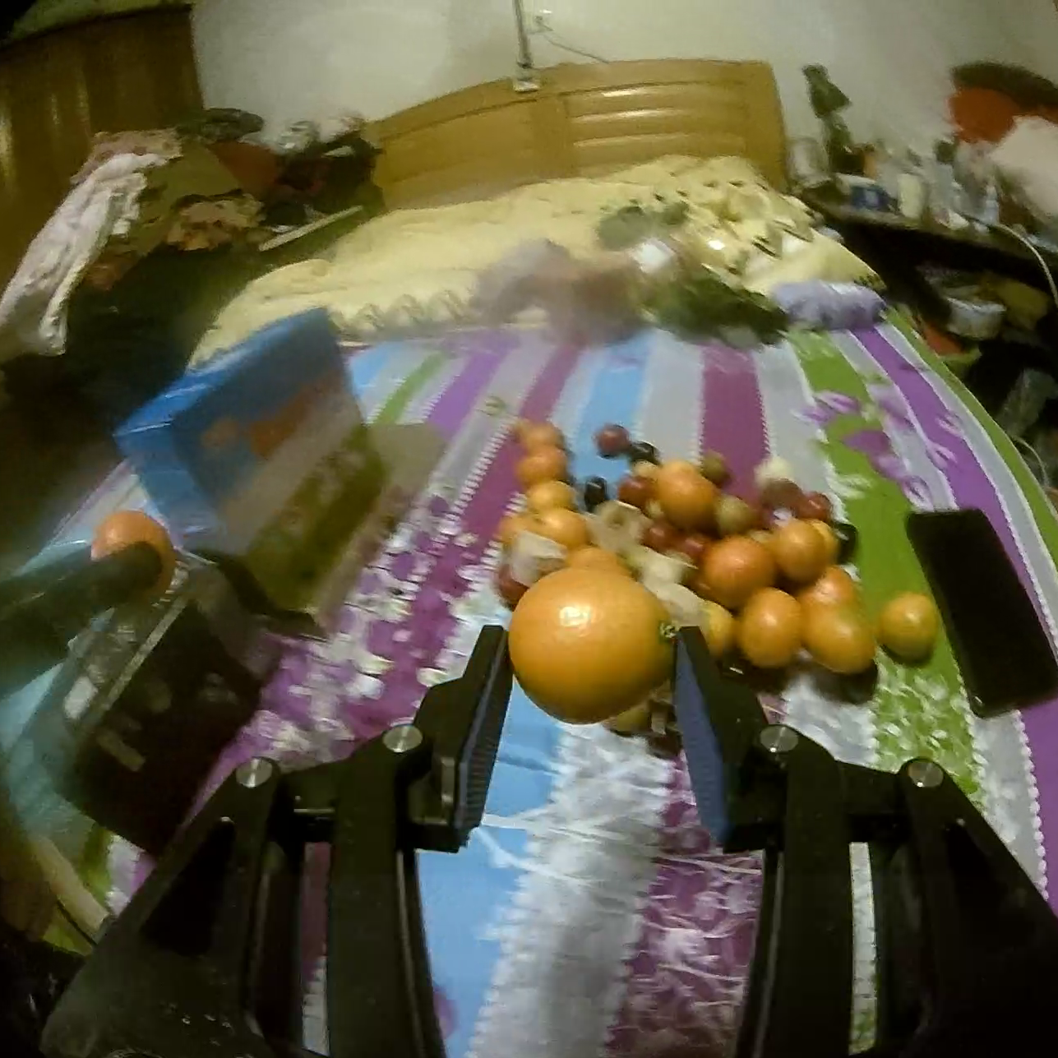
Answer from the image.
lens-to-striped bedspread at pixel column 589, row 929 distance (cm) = 17.1
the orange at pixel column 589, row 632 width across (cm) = 3.7
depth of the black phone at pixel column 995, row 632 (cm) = 23.1
